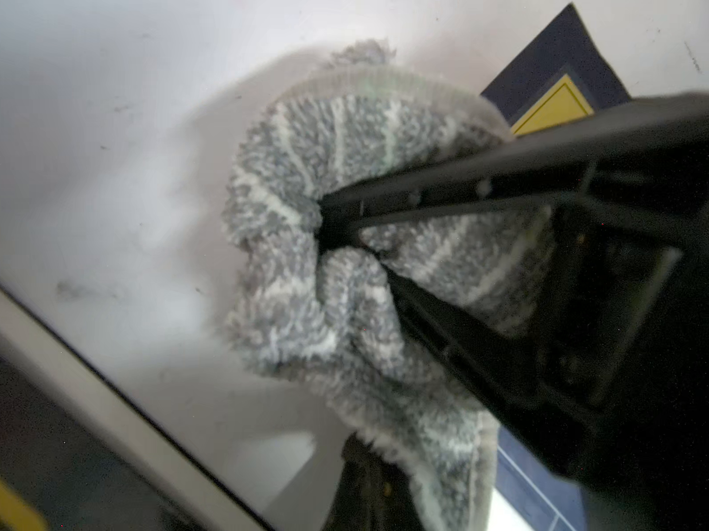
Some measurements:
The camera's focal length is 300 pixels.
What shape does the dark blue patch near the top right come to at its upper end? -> It comes to a pointed corner, like the tip of a triangle.
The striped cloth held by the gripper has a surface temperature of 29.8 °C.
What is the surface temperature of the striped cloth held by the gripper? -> The surface temperature of the striped cloth is 29.8 °C.
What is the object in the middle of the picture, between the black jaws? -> It is a fluffy grey cloth with white stripes.
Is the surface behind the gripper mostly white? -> Yes, the surface behind the gripper is mostly white.
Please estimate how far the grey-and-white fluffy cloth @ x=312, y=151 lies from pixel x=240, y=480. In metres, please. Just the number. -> 0.090
